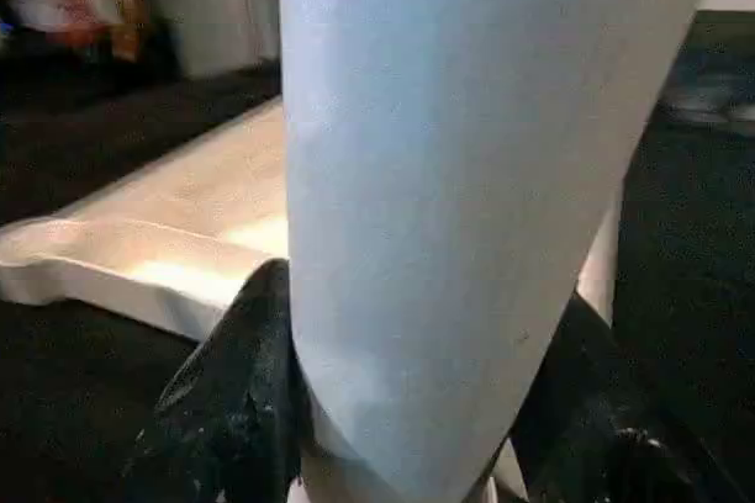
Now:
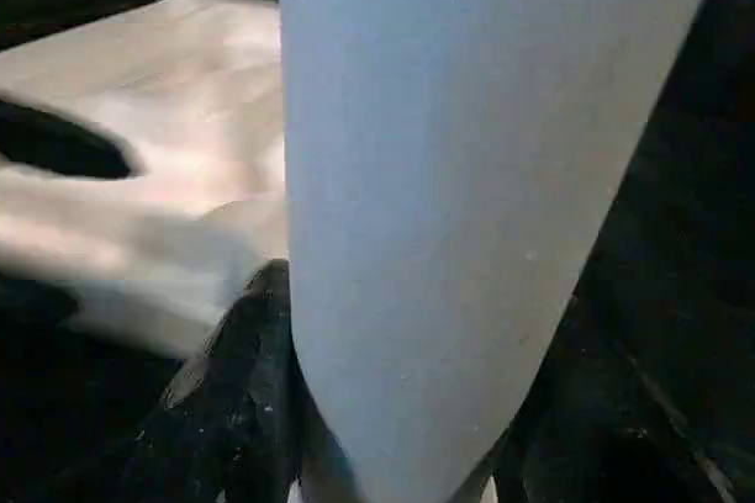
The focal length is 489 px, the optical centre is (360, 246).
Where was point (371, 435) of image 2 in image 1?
moved
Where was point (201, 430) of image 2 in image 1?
on the gripper
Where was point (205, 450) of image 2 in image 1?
on the gripper
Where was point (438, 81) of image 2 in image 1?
out of view
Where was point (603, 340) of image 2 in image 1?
on the gripper
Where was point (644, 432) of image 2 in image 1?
on the gripper
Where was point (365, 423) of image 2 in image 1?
moved
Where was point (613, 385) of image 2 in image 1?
on the gripper
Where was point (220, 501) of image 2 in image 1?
on the gripper
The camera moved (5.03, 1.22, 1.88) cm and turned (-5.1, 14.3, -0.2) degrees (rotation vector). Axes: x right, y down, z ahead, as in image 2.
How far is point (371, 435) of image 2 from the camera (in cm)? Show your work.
Same point in image 1: it moved, so can't triangulate
Depth by eye ~ 7.0 cm
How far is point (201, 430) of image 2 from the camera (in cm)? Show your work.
Same point in image 1: it moves with the camera, so can't triangulate
Depth by eye ~ 5.7 cm
